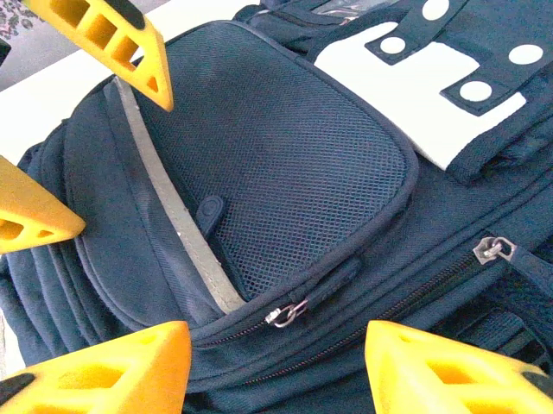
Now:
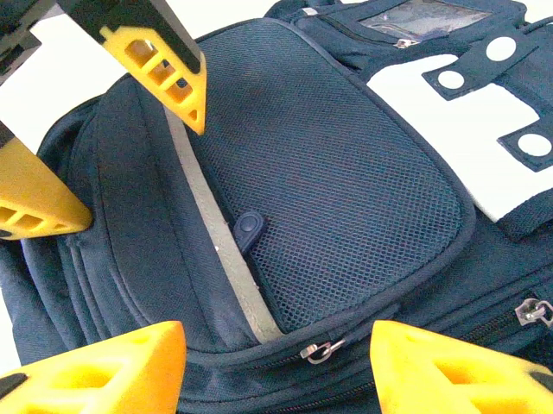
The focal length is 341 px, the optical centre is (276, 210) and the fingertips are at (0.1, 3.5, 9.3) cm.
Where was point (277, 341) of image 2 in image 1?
[241, 310]
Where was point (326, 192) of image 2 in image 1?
[279, 167]
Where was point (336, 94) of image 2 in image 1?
[285, 77]
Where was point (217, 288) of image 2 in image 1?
[183, 270]
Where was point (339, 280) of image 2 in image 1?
[295, 244]
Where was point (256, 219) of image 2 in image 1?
[216, 202]
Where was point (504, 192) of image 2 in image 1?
[447, 140]
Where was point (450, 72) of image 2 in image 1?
[392, 39]
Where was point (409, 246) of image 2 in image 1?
[358, 201]
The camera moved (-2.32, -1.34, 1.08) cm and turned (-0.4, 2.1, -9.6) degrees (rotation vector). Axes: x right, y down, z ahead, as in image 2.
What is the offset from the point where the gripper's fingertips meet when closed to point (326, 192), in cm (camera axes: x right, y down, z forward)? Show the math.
Same point in image 1: (279, 167)
Lens distortion: small
With the camera's turn undone = (279, 167) rotated by (0.4, -2.1, 9.6) degrees = (274, 165)
Shift in x = 274 − 326 = -52 px
Pixels from centre = 274 − 276 = -2 px
Depth = (focal length × move right − pixels from centre × move ahead) ÷ shift = (341 × (-2.32) − (-2) × 1.08) ÷ (-52) = (-791.12 − (-2.16)) ÷ (-52) = -788.96 ÷ (-52) = 15.2 cm
Right of the camera = (x − centre x) × depth ÷ focal length = (326 − 276) × 15.2 ÷ 341 = 2.2 cm
Down from the camera = (y − centre y) × depth ÷ focal length = (192 − 210) × 15.2 ÷ 341 = -0.8 cm
From the fingertips = (right, down, depth) − fingertips = (2.2, -0.8, 15.2) − (0.1, 3.5, 9.3) = (2.1, -4.3, 5.9) cm
Would the fingertips close on that exact spot? no
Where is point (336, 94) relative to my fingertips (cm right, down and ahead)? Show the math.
Same point in image 1: (285, 77)
Lens distortion: small
With the camera's turn undone = (285, 77) rotated by (0.4, -2.1, 9.6) degrees = (295, 77)
Shift in x = 295 − 336 = -41 px
Pixels from centre = 295 − 276 = 19 px
Depth = (focal length × move right − pixels from centre × move ahead) ÷ shift = (341 × (-2.32) − 19 × 1.08) ÷ (-41) = (-791.12 − 20.52) ÷ (-41) = -811.64 ÷ (-41) = 19.8 cm
Right of the camera = (x − centre x) × depth ÷ focal length = (336 − 276) × 19.8 ÷ 341 = 3.5 cm
Down from the camera = (y − centre y) × depth ÷ focal length = (94 − 210) × 19.8 ÷ 341 = -6.7 cm
From the fingertips = (right, down, depth) − fingertips = (3.5, -6.7, 19.8) − (0.1, 3.5, 9.3) = (3.4, -10.2, 10.5) cm
Would the fingertips close on that exact spot? no
